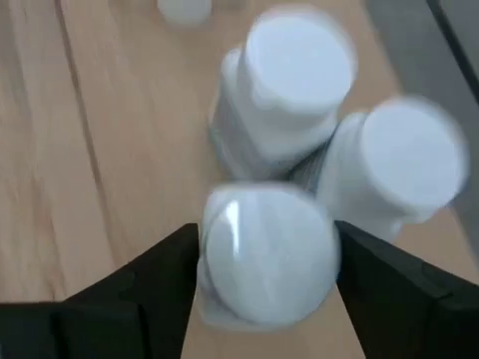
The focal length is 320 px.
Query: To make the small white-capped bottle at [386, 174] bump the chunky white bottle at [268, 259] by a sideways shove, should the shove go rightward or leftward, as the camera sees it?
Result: leftward
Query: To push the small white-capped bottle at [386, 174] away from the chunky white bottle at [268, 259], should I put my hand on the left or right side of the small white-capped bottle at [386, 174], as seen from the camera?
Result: left
